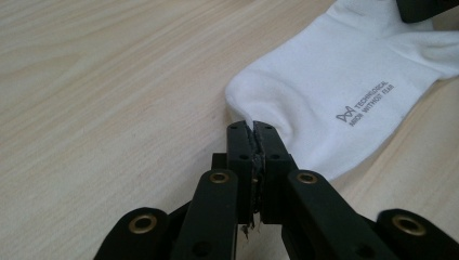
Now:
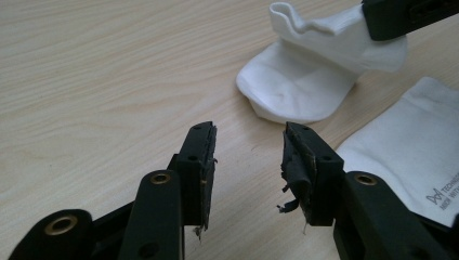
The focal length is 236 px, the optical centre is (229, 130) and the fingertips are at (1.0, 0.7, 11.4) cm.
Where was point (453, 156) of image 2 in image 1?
[372, 70]
